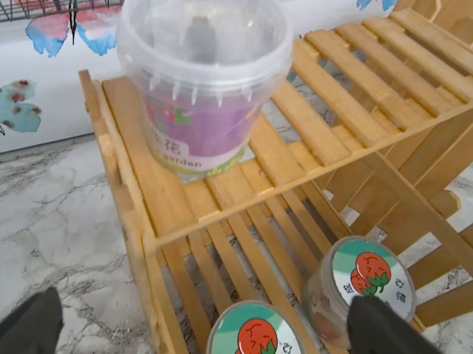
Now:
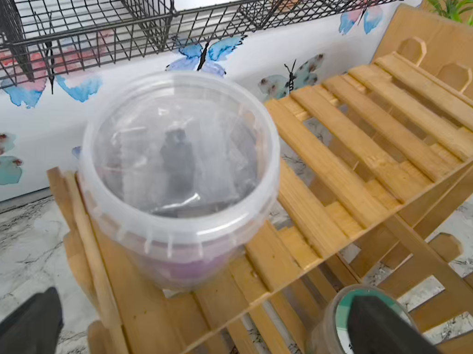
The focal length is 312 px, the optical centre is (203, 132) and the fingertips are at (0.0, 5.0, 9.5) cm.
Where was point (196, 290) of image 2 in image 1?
[209, 178]
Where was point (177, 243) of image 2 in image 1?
[201, 91]
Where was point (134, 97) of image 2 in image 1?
out of view
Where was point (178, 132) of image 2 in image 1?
[203, 19]
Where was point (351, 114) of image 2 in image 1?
[362, 57]
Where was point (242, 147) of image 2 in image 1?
[260, 31]
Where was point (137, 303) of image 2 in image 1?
[156, 183]
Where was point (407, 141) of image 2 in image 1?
[414, 81]
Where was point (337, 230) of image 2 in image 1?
[340, 145]
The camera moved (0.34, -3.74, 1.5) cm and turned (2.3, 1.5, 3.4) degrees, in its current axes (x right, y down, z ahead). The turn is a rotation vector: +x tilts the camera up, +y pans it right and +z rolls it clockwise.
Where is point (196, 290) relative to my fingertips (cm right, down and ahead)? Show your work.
Same point in image 1: (209, 178)
Lens distortion: small
Corrected for the turn = (209, 178) rotated by (-2.3, -1.5, -3.4) degrees = (204, 191)
Parallax in y = 191 - 290 = -99 px
Pixels from centre = 191 - 132 = 59 px
Depth = (focal length × move down - pixels from centre × move ahead) / parallax = (312 × (-3.74) - 59 × 1.5) / (-99) = (-1166.88 - 88.5) / (-99) = -1255.38 / (-99) = 12.7 cm
Right of the camera ≈ -0.3 cm
Down from the camera ≈ 6.0 cm
Offset = (right, down, depth) - fingertips = (-0.3, 6.0, 12.7) - (0.0, 5.0, 9.5) = (-0.3, 1.0, 3.2) cm
Between the fingers? no
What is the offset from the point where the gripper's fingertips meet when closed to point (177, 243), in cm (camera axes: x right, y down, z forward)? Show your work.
Same point in image 1: (201, 91)
Lens distortion: small
Corrected for the turn = (201, 91) rotated by (-2.3, -1.5, -3.4) degrees = (191, 104)
Parallax in y = 104 - 243 = -139 px
Pixels from centre = 104 - 132 = -28 px
Depth = (focal length × move down - pixels from centre × move ahead) / parallax = (312 × (-3.74) - (-28) × 1.5) / (-139) = (-1166.88 - (-42)) / (-139) = -1124.88 / (-139) = 8.1 cm
Right of the camera ≈ -0.7 cm
Down from the camera ≈ 2.7 cm
Offset = (right, down, depth) - fingertips = (-0.7, 2.7, 8.1) - (0.0, 5.0, 9.5) = (-0.7, -2.3, -1.4) cm
Between the fingers? no
